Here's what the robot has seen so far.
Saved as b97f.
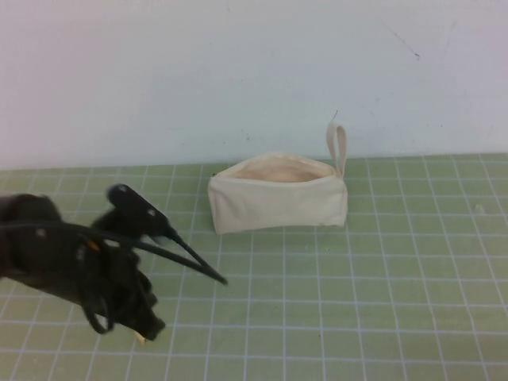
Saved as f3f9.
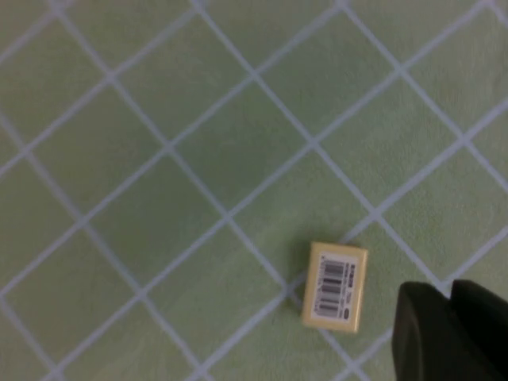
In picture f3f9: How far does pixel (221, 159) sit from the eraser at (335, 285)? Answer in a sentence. I'd say 7.2 centimeters.
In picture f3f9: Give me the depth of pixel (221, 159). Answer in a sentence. I'd say 20.9 centimeters.
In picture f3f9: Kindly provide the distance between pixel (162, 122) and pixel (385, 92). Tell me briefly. Best guess: 9.7 centimeters.
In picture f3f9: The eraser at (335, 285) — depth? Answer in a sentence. It's 19.8 centimeters away.
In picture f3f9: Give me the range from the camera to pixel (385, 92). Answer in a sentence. That's 20.8 centimeters.
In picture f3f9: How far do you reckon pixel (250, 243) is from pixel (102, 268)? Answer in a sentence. They're about 6.5 centimeters apart.
